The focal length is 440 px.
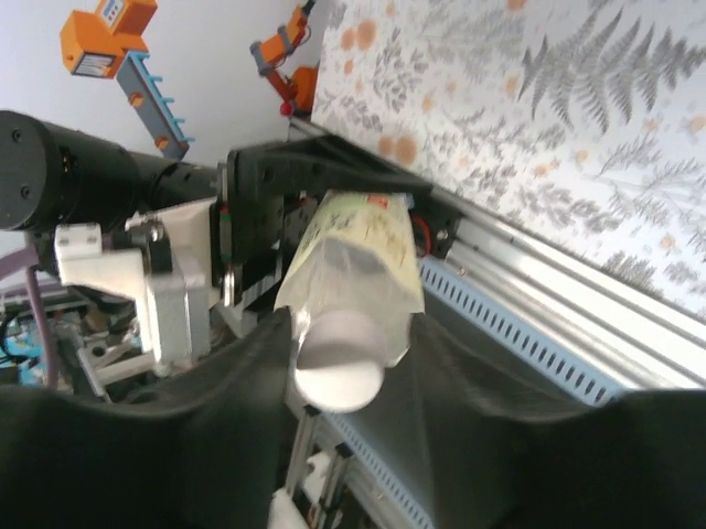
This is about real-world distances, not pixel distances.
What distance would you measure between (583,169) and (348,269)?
0.337 meters

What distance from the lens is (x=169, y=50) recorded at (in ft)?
2.038

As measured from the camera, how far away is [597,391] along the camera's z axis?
16.89 inches

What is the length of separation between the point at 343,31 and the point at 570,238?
45.3 centimetres

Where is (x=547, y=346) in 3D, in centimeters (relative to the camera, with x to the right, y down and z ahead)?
(20.6, 9.0, 46.3)

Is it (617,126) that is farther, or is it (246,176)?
(617,126)

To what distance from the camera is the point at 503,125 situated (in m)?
0.466

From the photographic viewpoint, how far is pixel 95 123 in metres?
0.612

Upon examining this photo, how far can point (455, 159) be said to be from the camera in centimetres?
52.2

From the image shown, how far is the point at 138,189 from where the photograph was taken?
250mm

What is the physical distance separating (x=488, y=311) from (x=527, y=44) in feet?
0.954

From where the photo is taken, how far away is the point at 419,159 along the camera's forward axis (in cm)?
56.6

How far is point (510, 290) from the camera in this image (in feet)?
1.607

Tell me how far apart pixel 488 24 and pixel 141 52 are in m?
0.465

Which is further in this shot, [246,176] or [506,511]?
[246,176]

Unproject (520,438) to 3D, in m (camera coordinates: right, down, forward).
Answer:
(0.019, 0.020, 0.050)

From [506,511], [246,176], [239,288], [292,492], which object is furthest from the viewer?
[292,492]
